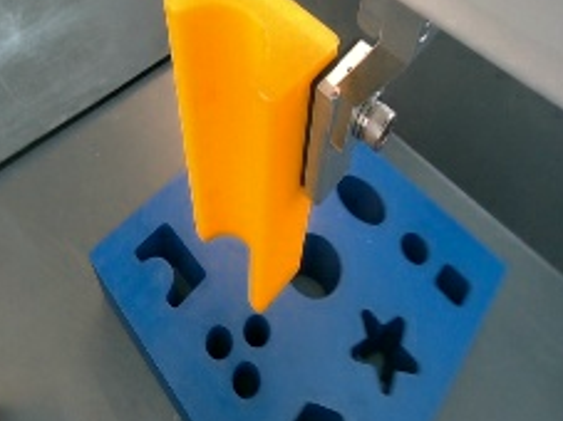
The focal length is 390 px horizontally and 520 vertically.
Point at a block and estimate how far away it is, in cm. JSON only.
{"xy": [326, 399], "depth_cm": 24.6}
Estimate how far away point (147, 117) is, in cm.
42.7
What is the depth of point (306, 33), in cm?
10.6
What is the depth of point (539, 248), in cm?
36.0
